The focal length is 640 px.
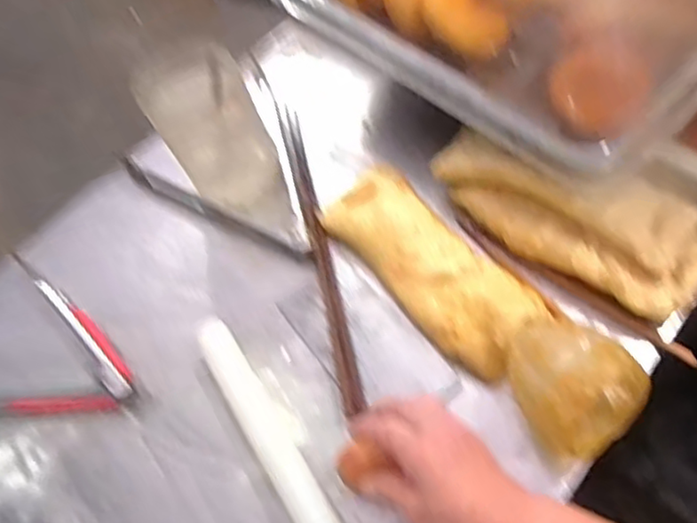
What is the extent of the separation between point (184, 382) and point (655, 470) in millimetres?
839

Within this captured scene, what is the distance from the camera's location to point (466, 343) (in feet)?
1.782

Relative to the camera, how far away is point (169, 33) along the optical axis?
2.195 meters

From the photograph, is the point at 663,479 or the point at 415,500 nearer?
the point at 415,500

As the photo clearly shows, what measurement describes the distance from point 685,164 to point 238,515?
485mm

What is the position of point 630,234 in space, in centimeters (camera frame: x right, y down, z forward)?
(24.5, -2.3, 53.0)

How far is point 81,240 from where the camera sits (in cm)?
74.1

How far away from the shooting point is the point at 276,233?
660mm

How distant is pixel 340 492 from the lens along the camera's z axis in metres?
0.528

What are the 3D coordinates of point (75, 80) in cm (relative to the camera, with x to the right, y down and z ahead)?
(-80.4, -54.1, 207.9)

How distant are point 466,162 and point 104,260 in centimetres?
38.8

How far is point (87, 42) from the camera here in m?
2.149

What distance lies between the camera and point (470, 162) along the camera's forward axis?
0.607m

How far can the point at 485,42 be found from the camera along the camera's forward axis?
574mm

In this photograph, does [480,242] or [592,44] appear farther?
[480,242]

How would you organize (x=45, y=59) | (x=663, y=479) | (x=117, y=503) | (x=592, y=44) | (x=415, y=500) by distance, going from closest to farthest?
(x=415, y=500), (x=592, y=44), (x=117, y=503), (x=663, y=479), (x=45, y=59)

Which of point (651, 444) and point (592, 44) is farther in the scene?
point (651, 444)

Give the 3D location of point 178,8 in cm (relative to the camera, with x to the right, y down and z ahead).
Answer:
(-53.7, -82.2, 221.4)

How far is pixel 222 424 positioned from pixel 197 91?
312 millimetres

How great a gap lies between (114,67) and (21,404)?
169.7cm

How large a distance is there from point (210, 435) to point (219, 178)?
0.255 meters

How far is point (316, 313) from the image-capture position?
2.020 feet

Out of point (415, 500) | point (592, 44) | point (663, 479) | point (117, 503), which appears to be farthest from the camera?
point (663, 479)
